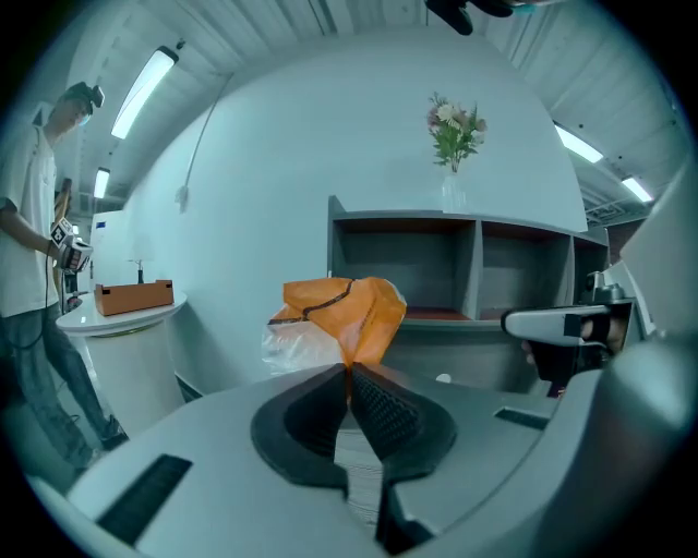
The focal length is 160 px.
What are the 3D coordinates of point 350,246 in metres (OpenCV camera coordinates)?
(0.003, -0.096, 0.471)

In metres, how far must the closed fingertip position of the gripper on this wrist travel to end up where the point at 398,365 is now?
0.427

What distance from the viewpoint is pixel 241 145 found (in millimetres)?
578

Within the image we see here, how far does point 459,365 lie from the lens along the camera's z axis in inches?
16.39

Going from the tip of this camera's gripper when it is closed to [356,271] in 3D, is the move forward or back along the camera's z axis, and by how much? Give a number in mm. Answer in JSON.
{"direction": "forward", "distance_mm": 361}

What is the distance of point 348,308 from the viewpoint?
4.63 inches

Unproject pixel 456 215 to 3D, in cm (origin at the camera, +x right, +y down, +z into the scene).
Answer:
(21.7, -13.2, 28.8)

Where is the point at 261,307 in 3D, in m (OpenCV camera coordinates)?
(-0.331, 0.105, 0.569)

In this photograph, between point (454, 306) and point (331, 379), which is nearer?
point (331, 379)

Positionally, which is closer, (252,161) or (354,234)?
(354,234)

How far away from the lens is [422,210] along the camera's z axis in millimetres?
424

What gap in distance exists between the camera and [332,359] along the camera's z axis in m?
0.108

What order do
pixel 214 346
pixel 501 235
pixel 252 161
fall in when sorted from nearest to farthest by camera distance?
pixel 501 235
pixel 252 161
pixel 214 346

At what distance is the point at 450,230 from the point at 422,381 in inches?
16.14

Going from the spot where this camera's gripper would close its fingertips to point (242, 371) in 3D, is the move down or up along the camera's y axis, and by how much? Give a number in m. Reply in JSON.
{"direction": "down", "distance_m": 0.366}

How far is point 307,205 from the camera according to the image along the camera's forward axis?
0.506m

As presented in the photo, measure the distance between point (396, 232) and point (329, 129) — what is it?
0.470 m

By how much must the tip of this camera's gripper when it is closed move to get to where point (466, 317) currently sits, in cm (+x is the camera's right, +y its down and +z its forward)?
(24.9, 3.0, 20.5)

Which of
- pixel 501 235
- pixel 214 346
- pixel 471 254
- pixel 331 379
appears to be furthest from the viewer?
pixel 214 346

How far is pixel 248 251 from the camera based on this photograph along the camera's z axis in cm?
57.3

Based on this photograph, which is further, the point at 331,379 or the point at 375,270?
the point at 375,270

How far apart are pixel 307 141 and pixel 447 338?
0.824 metres

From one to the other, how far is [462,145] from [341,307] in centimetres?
47.6

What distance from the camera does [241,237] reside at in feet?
1.902

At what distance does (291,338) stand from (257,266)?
1.801 feet

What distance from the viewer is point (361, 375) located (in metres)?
0.093

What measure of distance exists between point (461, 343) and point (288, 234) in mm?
646
